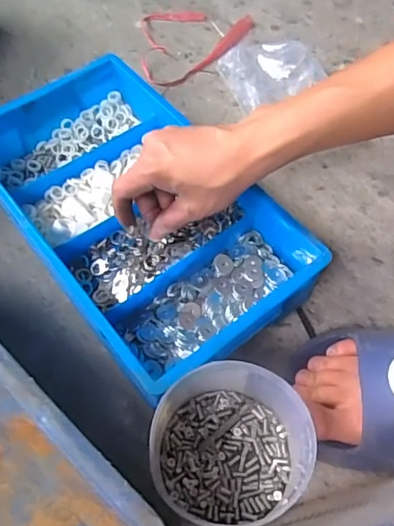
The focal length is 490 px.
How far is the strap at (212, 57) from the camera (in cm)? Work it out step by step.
Opposite edges: (140, 27), (254, 25)
True size ≈ 16.2 cm
Size in the image = √((254 - 140)² + (27 - 25)²) = 114 px
Distance = focal length · true size / size in the image = 490 · 16.2 / 114 = 69.6 cm
